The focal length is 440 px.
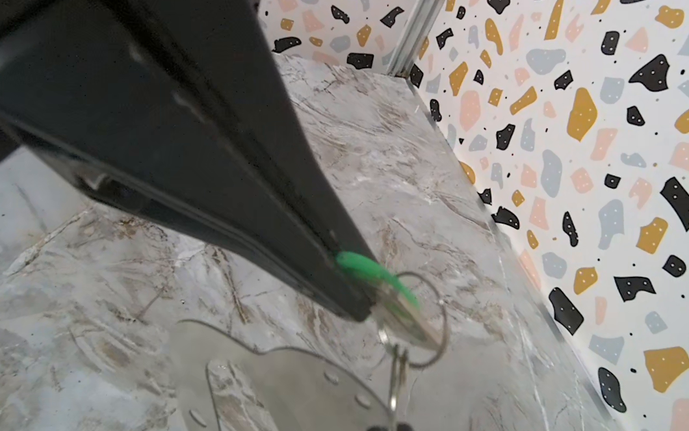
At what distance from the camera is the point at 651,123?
0.47 metres

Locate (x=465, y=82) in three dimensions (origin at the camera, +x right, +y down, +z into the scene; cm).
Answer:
(21.1, -21.4, 72.5)

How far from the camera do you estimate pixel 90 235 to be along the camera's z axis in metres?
0.40

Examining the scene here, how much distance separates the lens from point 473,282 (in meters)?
0.54

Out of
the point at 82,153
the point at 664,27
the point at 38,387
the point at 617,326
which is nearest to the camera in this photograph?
the point at 82,153

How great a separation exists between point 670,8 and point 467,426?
0.47 meters

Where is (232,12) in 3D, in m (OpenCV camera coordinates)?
(-0.020, -0.035, 0.081)

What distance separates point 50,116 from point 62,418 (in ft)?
1.03

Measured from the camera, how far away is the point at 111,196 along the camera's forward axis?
11.4 cm

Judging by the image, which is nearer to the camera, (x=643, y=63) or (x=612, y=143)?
(x=643, y=63)

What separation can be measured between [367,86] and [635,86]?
0.41m

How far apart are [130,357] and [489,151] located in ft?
1.81

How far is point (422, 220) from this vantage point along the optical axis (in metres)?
0.58

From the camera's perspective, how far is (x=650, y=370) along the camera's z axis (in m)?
0.47

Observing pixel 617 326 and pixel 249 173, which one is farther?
pixel 617 326

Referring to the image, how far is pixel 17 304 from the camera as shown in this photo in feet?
1.14

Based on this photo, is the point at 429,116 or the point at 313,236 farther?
the point at 429,116

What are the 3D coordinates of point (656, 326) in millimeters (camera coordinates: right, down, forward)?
(355, 117, 464)

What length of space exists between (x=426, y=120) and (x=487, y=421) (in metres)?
0.48

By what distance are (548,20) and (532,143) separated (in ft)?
0.53

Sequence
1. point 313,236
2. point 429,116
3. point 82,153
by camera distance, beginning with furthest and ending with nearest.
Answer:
point 429,116 → point 313,236 → point 82,153

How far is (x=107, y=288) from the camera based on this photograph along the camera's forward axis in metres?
0.38

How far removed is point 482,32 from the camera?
2.260 ft
